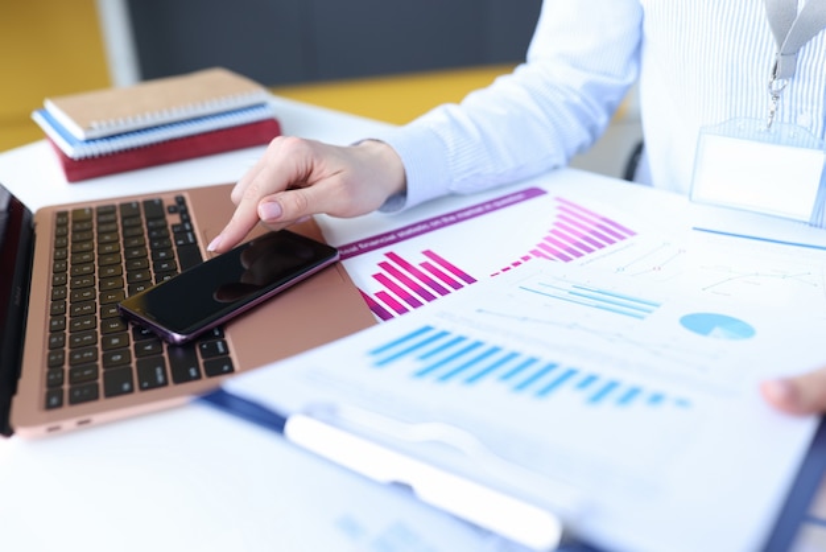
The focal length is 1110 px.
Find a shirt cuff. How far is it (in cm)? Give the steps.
Location: (417, 165)
Edge pixels: (413, 126), (421, 202)
Apparent size = √((421 - 413)² + (202 - 126)²) = 76 px
Real size ≈ 6.9 cm
Depth = focal length · real size / apparent size = 1110 · 6.9 / 76 = 100.8 cm
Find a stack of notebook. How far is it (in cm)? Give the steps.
Location: (156, 123)
Edge pixels: (48, 136), (269, 107)
Apparent size = √((269 - 48)² + (136 - 107)²) = 223 px
Real size ≈ 22.7 cm
Depth = focal length · real size / apparent size = 1110 · 22.7 / 223 = 113.0 cm
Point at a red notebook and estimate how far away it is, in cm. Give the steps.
Location: (170, 151)
Edge pixels: (65, 169), (279, 130)
Apparent size = √((279 - 65)² + (169 - 130)²) = 218 px
Real size ≈ 21.8 cm
Depth = focal length · real size / apparent size = 1110 · 21.8 / 218 = 111.0 cm
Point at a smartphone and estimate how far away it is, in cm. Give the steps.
Location: (226, 285)
Edge pixels: (126, 317), (329, 246)
Apparent size = √((329 - 126)² + (317 - 246)²) = 215 px
Real size ≈ 15.8 cm
Depth = focal length · real size / apparent size = 1110 · 15.8 / 215 = 81.6 cm
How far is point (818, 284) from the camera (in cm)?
81.9
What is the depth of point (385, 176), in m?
0.967
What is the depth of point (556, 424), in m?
0.652
